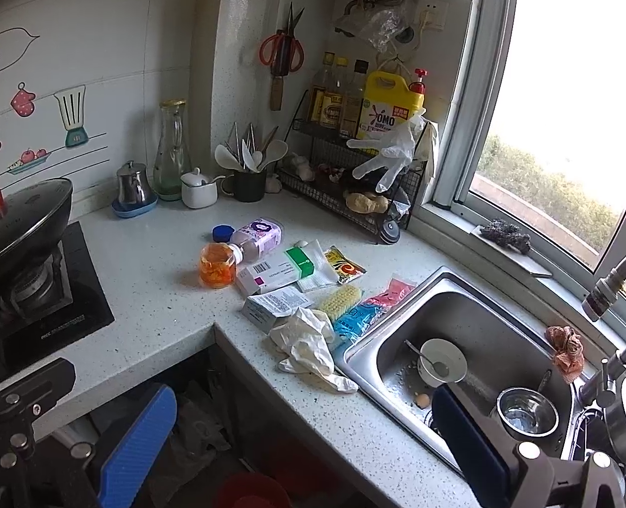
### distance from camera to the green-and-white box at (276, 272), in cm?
It's 50.6cm away.

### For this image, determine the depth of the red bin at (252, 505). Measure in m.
Approximately 0.711m.

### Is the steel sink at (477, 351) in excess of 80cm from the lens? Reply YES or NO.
NO

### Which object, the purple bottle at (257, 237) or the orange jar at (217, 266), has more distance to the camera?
The purple bottle, it's more distant.

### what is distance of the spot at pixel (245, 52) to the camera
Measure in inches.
Maybe 24.7in.

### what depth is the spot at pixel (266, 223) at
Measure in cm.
59.4cm or so.

